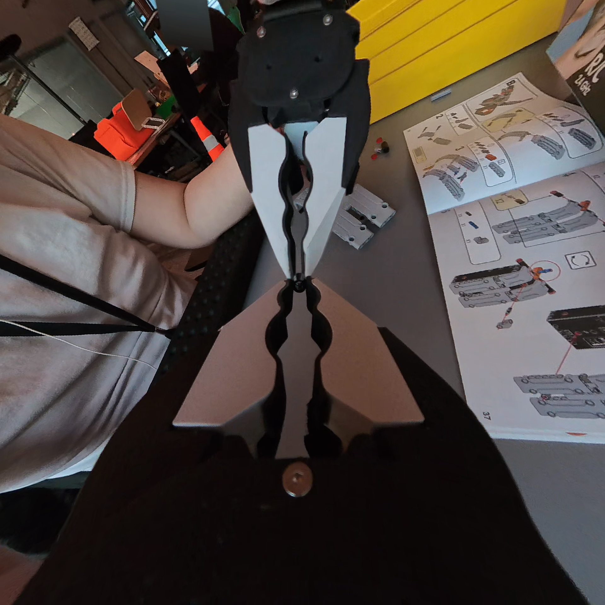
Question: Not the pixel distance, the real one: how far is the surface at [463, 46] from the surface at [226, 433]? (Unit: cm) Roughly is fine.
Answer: About 47cm apart.

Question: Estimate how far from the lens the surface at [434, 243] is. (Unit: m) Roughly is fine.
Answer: I'd say 0.22m.

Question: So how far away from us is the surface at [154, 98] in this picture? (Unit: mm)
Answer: About 3082mm from the camera.

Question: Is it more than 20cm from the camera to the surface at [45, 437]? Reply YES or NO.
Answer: YES

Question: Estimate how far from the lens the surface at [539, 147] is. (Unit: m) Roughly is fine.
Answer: About 0.20m from the camera.

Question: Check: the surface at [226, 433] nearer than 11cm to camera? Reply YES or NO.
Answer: YES

